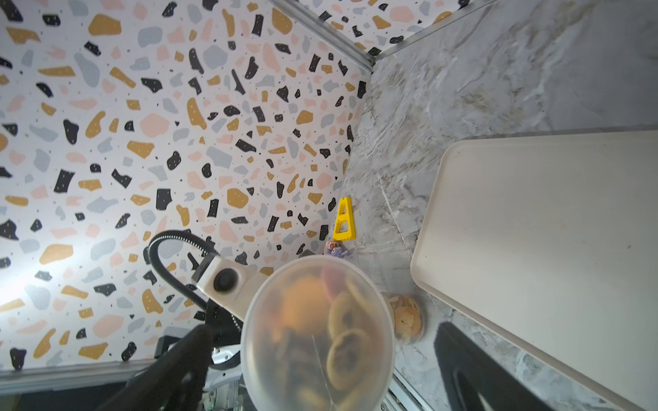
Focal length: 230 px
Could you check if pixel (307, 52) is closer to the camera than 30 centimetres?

No.

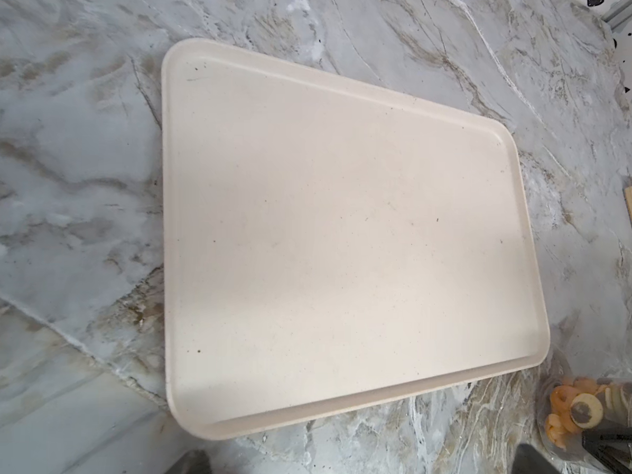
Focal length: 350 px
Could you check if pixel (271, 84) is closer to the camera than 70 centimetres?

Yes.

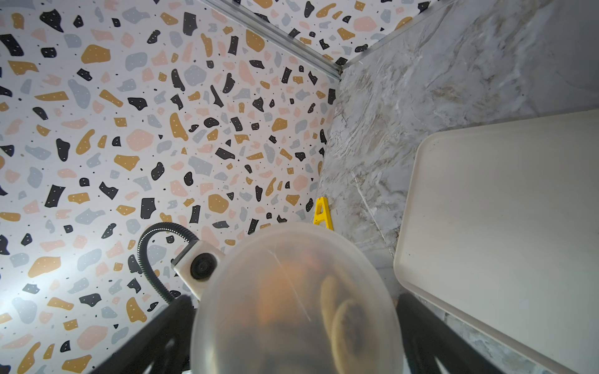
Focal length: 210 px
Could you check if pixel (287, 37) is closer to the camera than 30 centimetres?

No.

